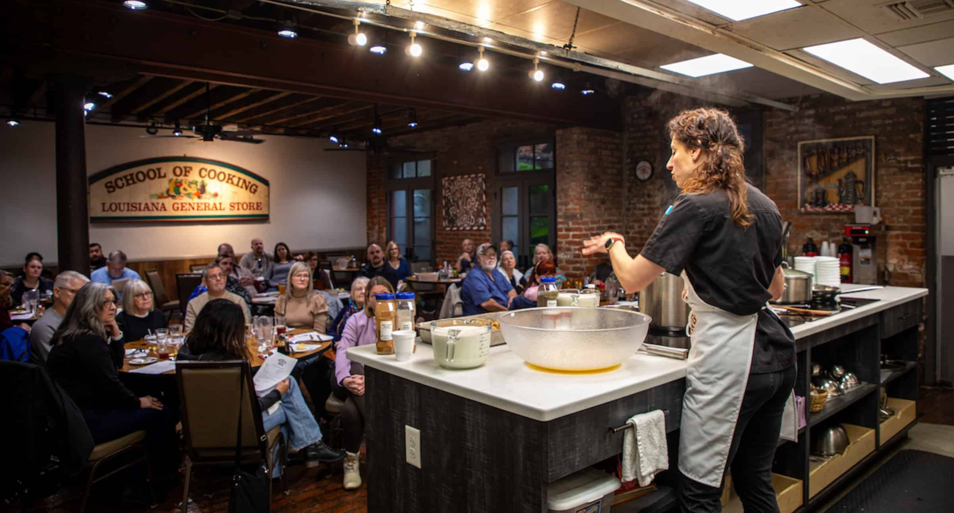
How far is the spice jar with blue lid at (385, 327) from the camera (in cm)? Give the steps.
Edges: (384, 292), (387, 354)
Real span ≈ 23.0 cm
Apparent span = √((387 - 384)² + (354 - 292)²) = 62 px
Focal length ≈ 630 px
Depth = focal length · real span / apparent span = 630 · 23.0 / 62 = 233.7 cm
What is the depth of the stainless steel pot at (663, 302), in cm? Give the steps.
Edges: (664, 272), (664, 329)
Real span ≈ 23.2 cm
Apparent span = 329 - 272 = 57 px
Depth = focal length · real span / apparent span = 630 · 23.2 / 57 = 256.4 cm
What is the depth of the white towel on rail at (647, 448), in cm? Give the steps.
Edges: (645, 412), (645, 486)
Real span ≈ 22.6 cm
Apparent span = 486 - 412 = 74 px
Depth = focal length · real span / apparent span = 630 · 22.6 / 74 = 192.4 cm
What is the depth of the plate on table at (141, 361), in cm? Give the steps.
Edges: (127, 363), (159, 359)
Real span ≈ 19.4 cm
Apparent span = √((159 - 127)² + (363 - 359)²) = 32 px
Depth = focal length · real span / apparent span = 630 · 19.4 / 32 = 381.9 cm
